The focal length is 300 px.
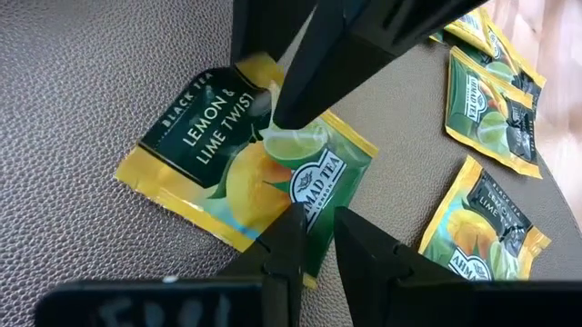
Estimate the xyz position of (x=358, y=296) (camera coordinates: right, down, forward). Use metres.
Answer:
(0.017, 0.035, 0.079)

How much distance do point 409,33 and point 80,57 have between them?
89 millimetres

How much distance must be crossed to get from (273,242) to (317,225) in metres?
0.027

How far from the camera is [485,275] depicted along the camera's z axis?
0.132 m

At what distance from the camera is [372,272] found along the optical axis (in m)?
0.069

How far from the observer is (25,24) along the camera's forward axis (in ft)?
0.266

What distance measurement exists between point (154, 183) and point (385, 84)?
107mm

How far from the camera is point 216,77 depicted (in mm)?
97

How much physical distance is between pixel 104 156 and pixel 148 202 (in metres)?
0.018

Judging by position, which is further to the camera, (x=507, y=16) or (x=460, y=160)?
(x=507, y=16)

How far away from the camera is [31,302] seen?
0.226 feet

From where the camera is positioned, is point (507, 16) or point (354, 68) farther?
point (507, 16)

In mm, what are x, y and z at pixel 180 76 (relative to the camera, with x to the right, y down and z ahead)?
(-36, -29, 94)

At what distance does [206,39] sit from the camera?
0.331 ft

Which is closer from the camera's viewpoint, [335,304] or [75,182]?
[75,182]

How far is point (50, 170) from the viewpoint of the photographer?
2.97 inches

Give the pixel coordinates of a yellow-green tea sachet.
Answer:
[227, 173]

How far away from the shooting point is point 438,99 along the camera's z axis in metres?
0.145
